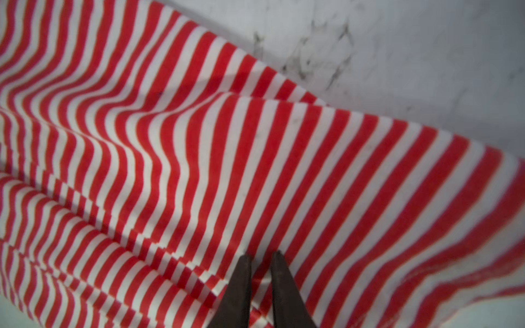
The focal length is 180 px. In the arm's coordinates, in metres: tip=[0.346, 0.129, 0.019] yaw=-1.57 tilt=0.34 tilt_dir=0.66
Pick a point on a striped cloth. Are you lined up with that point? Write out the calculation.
Striped cloth: at (175, 162)
Where the gripper would land: (261, 250)
Offset right in the picture ~ -0.044 m
Offset up in the picture ~ 0.048 m
Picture right, in the arm's axes = (cos(yaw), sin(yaw)) = (cos(-1.57), sin(-1.57)) = (0.001, -1.000)
Picture up, in the arm's axes = (-sin(yaw), cos(yaw)) = (1.000, 0.001)
Move = offset right * picture right + offset up * picture up = -0.044 * (0.001, -1.000) + 0.048 * (1.000, 0.001) = (0.048, 0.044) m
Goal = tip + move = (0.346, 0.129) + (0.048, 0.044) = (0.394, 0.173) m
Distance to move = sqrt(0.048**2 + 0.044**2) = 0.065 m
Lined up (within 0.02 m)? 0.065 >= 0.02, so no
